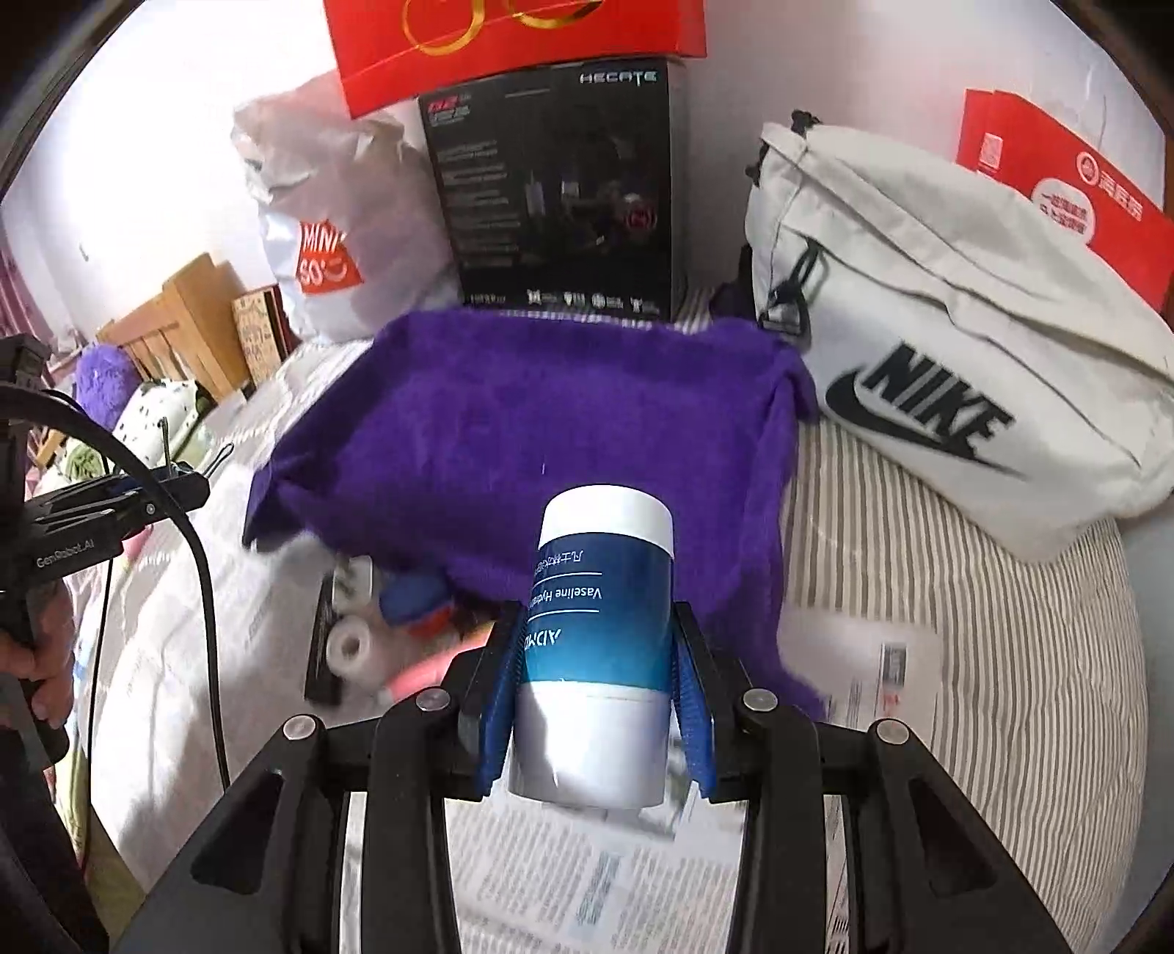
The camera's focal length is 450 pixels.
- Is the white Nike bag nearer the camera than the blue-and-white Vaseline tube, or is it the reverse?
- the blue-and-white Vaseline tube
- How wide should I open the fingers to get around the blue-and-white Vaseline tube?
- 3.3 centimetres
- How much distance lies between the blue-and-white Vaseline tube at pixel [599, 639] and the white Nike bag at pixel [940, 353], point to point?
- 23.6 centimetres
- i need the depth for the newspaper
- 13.8 centimetres
